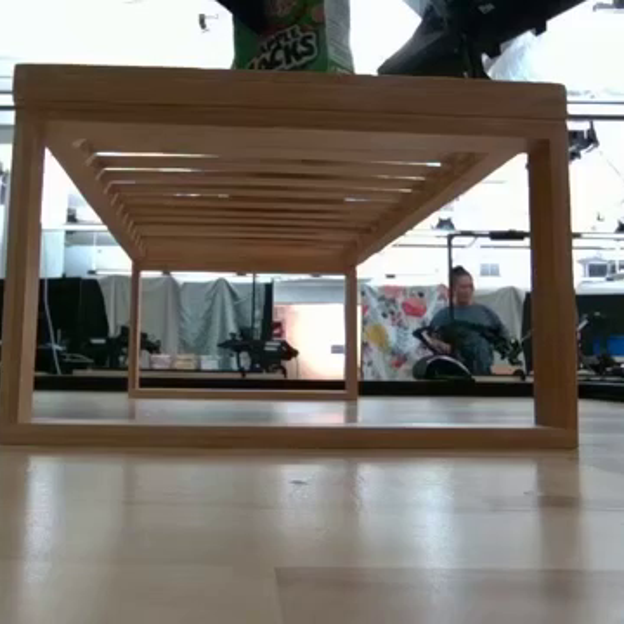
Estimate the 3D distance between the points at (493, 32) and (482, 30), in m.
0.033
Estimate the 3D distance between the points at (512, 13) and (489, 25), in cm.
2.0
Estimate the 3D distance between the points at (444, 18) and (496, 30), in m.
0.048
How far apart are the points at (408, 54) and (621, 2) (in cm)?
18.1
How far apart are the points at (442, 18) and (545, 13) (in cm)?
8.7
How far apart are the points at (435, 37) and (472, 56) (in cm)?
6.3
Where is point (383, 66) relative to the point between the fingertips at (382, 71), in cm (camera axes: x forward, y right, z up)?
-0.6, 0.0, 0.3
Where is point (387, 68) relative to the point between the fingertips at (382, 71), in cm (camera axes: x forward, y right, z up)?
-1.0, 0.2, -0.1
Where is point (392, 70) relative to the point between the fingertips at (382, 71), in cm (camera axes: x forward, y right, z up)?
-0.9, 0.8, -0.2
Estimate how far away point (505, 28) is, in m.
0.506
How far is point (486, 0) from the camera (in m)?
0.499
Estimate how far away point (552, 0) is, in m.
0.492
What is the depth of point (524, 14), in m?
0.499
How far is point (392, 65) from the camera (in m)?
0.541
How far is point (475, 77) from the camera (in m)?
0.568
